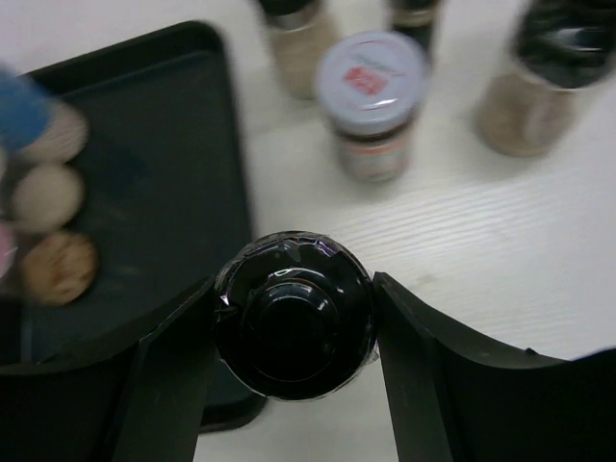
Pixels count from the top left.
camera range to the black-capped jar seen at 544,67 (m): 0.187
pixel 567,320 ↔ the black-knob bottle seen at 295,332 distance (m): 0.225
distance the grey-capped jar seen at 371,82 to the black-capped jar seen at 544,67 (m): 0.086
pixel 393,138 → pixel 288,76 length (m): 0.118
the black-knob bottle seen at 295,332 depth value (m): 0.115
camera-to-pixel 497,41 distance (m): 0.303
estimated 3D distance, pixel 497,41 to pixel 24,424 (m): 0.365
